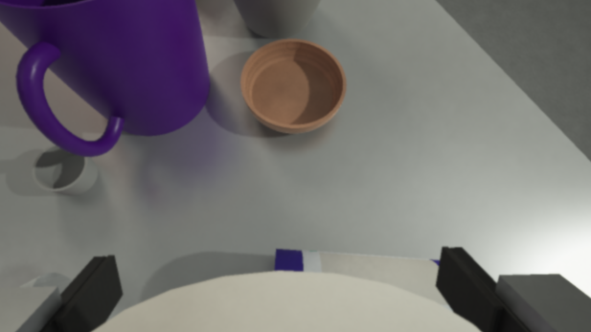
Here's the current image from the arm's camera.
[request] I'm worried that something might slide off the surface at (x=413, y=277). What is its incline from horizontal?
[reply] 33 deg
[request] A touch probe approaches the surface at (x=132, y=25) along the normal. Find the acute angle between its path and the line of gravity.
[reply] 90 deg
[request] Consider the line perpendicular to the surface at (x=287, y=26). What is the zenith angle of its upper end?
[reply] 75 deg
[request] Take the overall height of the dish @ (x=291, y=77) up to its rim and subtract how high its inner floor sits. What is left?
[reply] 0.017 m
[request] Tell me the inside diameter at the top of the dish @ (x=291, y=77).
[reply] 0.074 m
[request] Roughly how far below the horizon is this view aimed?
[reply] 68 deg
